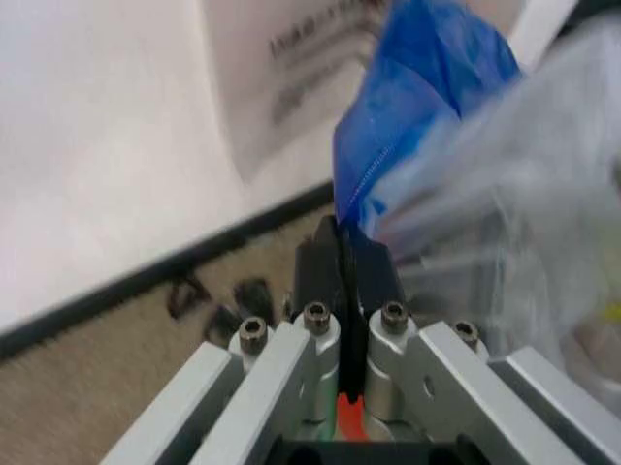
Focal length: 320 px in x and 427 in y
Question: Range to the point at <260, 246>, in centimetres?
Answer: Approx. 53.7 cm.

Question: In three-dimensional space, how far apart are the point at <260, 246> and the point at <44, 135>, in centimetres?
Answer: Approx. 31.7 cm.

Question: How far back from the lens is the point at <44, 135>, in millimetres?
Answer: Approx. 266 mm.

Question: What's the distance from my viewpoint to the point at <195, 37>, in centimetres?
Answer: Approx. 27.1 cm.

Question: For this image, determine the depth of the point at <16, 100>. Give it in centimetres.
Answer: Approx. 23.9 cm.

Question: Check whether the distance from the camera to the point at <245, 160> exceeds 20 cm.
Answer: Yes.

